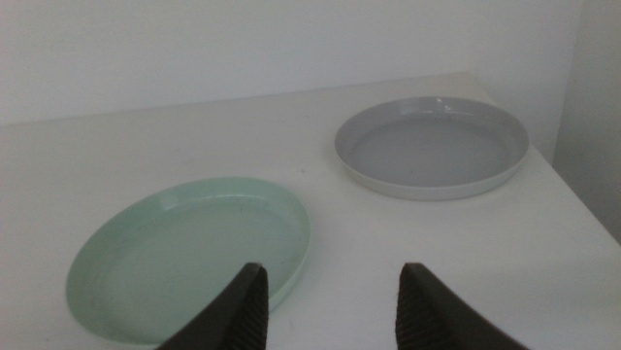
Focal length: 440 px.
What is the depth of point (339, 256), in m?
0.34
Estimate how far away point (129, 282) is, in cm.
33.9
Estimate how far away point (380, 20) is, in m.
0.58
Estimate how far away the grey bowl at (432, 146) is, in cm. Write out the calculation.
Physical size ≈ 18.3 cm
Opposite edges: (335, 148), (528, 148)
Size in pixels = 528 - 335 = 193 px
Depth = focal length · physical size / size in pixels = 440 · 18.3 / 193 = 41.7 cm
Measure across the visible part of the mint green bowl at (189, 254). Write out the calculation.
Physical size ≈ 18.6 cm
Opposite edges: (66, 297), (309, 219)
Size in pixels = √((309 - 66)² + (297 - 219)²) = 255 px
